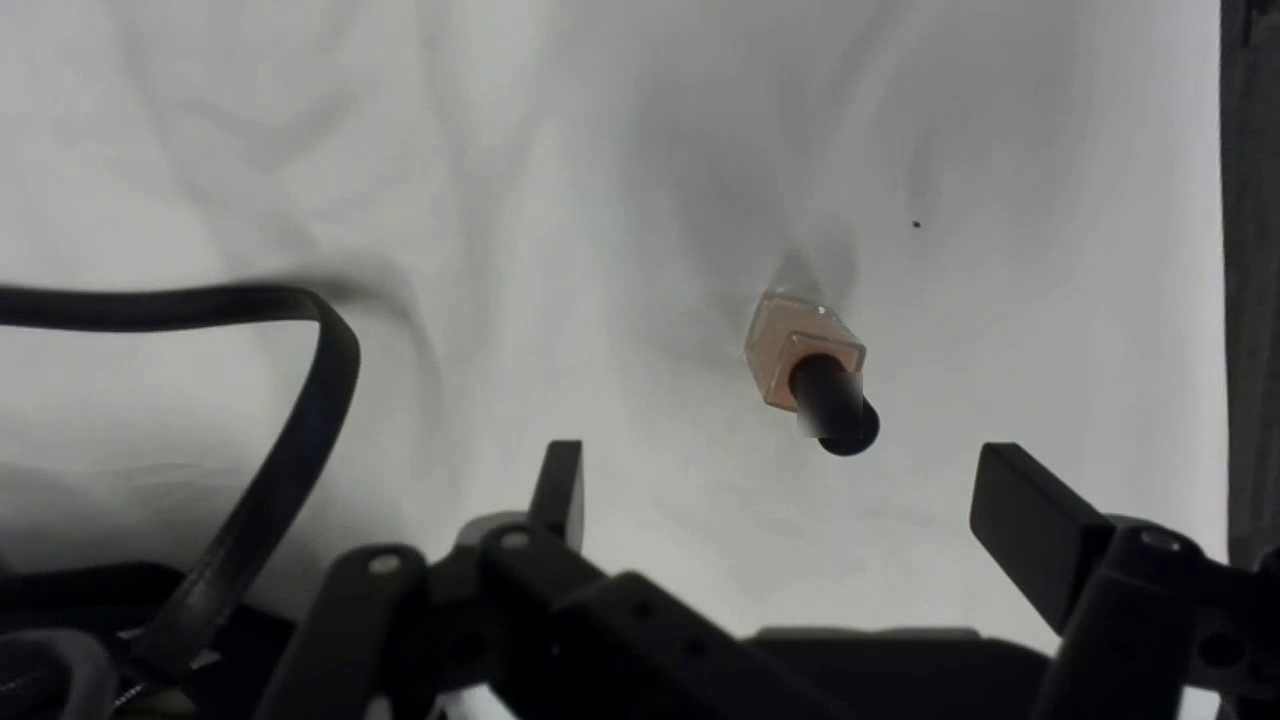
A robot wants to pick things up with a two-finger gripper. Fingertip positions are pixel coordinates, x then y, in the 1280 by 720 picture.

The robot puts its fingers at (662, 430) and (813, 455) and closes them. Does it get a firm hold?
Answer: No

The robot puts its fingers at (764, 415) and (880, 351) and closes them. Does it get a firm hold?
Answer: Yes

